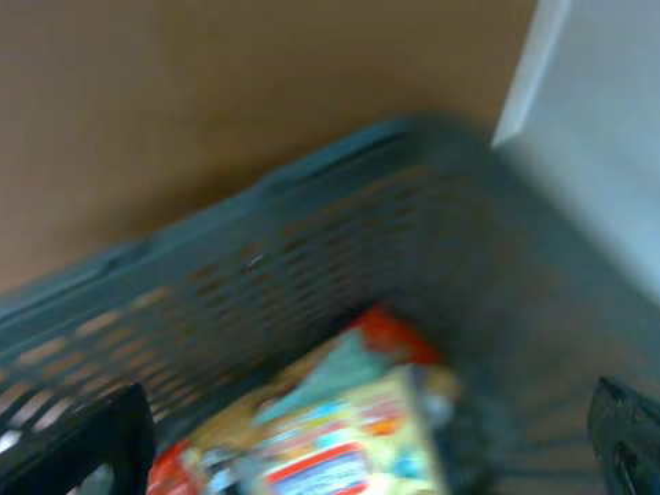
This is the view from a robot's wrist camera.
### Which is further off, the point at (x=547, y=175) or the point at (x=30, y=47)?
the point at (x=547, y=175)

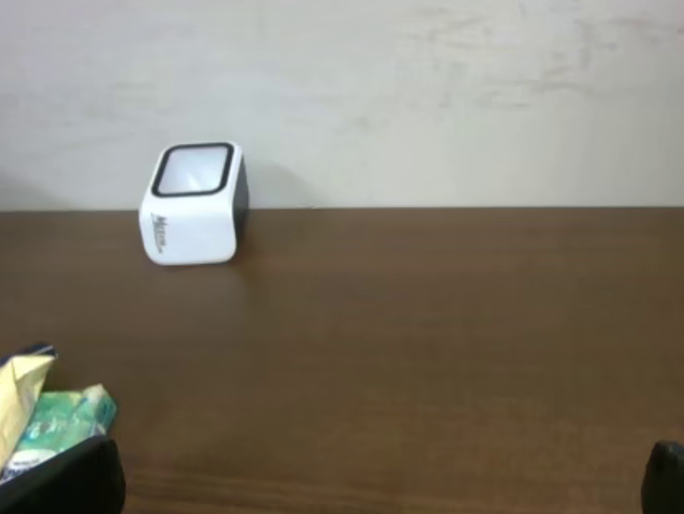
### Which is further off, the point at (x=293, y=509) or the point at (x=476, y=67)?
the point at (x=476, y=67)

